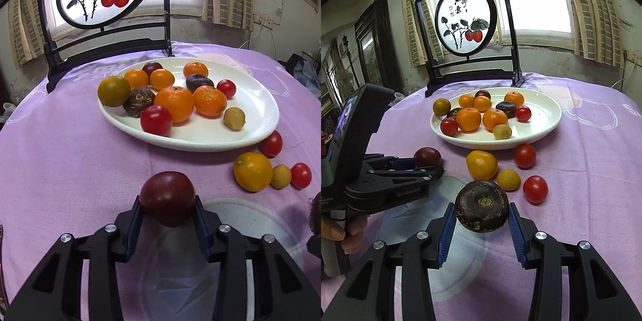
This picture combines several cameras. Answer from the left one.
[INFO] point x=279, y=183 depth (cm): 11.6
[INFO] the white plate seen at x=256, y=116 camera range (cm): 17.7
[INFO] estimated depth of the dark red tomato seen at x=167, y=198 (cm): 9.4
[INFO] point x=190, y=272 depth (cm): 9.3
